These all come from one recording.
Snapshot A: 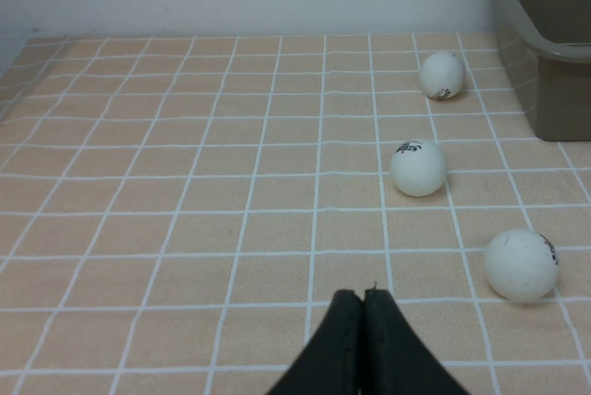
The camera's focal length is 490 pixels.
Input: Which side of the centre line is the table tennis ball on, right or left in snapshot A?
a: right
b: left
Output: a
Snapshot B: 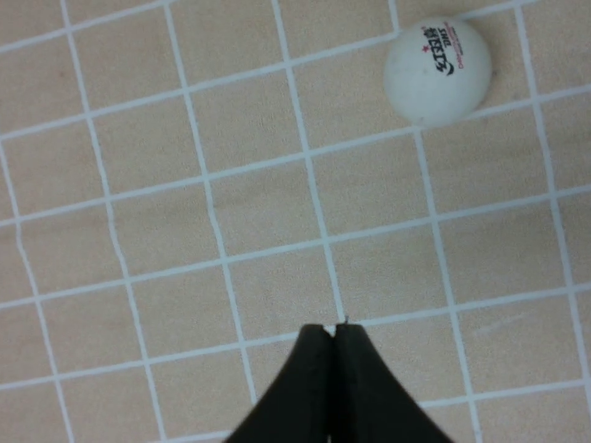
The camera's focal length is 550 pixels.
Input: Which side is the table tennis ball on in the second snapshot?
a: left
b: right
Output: b
